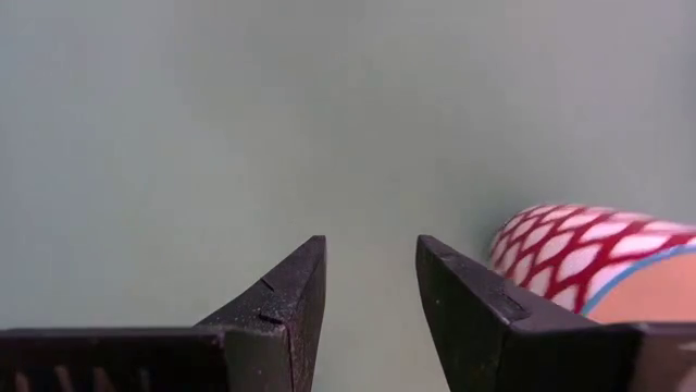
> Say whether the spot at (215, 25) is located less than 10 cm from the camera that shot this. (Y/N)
N
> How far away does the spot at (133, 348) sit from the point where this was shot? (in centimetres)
approx. 3.3 cm
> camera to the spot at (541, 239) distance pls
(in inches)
approx. 6.0 in
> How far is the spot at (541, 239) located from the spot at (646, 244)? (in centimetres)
approx. 4.2 cm
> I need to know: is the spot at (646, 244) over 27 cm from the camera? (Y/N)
N
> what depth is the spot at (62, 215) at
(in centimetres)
approx. 23.6 cm
